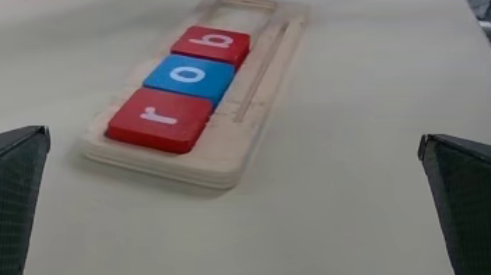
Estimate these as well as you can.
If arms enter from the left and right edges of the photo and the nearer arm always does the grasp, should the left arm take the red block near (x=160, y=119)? yes
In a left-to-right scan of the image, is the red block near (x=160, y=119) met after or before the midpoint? before
